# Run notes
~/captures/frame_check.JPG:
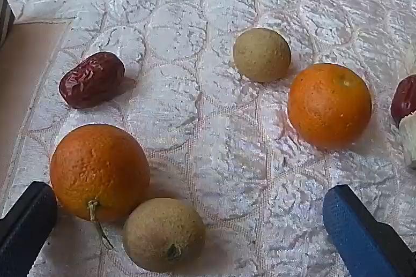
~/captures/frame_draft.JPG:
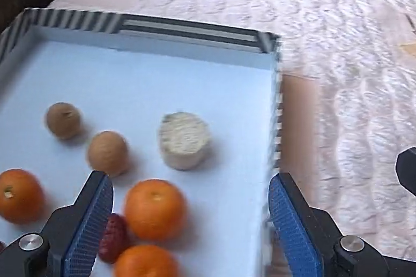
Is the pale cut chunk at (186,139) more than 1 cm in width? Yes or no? Yes
